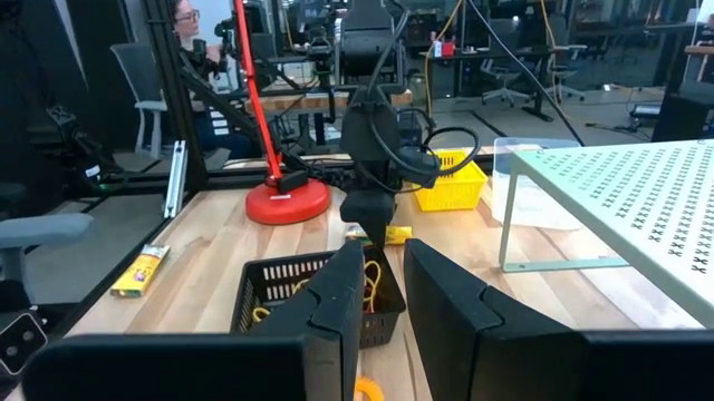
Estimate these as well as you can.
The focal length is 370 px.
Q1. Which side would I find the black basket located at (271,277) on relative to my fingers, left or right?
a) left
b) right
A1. a)

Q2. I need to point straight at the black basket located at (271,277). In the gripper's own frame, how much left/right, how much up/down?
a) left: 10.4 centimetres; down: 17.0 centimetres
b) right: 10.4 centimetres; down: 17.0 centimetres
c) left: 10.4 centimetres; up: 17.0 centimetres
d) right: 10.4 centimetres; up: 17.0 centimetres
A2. a)

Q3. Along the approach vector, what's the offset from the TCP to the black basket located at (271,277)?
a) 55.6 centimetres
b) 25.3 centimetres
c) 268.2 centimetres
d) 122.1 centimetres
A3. b)

